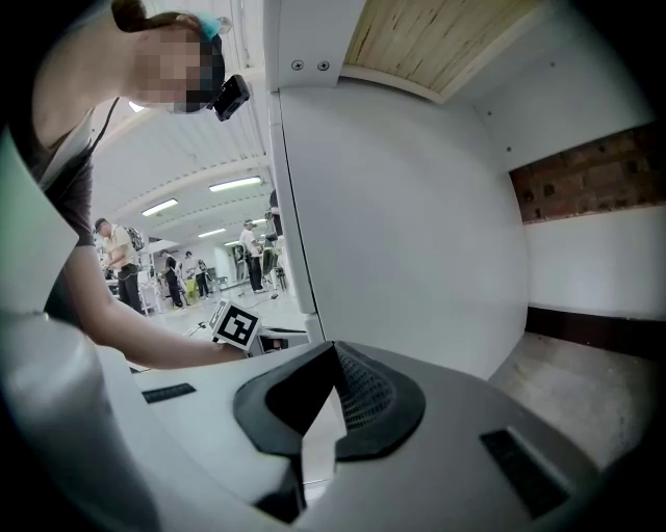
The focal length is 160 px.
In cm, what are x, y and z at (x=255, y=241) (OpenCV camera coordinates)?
(-161.0, -45.6, 297.6)

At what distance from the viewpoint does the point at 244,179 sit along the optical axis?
305.5 centimetres

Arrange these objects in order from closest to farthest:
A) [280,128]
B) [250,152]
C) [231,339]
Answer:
[280,128], [231,339], [250,152]

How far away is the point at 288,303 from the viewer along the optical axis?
1.601m

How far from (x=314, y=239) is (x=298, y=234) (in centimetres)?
1.7

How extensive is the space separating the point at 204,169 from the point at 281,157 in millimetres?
4250

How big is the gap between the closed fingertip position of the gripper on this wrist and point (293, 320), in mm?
1067

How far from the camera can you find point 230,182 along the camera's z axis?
9.703ft

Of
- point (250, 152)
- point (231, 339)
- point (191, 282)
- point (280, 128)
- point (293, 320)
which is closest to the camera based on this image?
point (280, 128)

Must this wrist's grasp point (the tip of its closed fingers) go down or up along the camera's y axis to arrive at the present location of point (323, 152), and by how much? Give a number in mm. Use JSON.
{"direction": "up", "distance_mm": 175}

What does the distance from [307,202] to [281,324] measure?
106.5cm

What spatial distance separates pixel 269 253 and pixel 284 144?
1.800m

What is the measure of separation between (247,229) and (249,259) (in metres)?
0.646

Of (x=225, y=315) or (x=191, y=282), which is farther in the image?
(x=191, y=282)

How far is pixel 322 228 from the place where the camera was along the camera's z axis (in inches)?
5.92

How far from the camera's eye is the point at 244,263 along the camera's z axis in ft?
9.921

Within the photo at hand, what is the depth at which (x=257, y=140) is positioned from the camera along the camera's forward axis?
2442 mm

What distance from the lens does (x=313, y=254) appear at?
150 millimetres

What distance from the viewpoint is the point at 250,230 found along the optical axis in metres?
3.032

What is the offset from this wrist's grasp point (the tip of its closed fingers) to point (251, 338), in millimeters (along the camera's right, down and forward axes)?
(-134, 73, 126)

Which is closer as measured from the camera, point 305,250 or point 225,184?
point 305,250

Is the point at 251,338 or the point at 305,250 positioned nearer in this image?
the point at 305,250

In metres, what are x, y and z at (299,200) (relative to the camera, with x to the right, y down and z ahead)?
(-0.035, -0.063, 0.146)

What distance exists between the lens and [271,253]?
179.8cm

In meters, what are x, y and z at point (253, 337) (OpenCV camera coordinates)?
(-0.138, 0.125, 0.235)

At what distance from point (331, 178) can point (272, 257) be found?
1.831 m
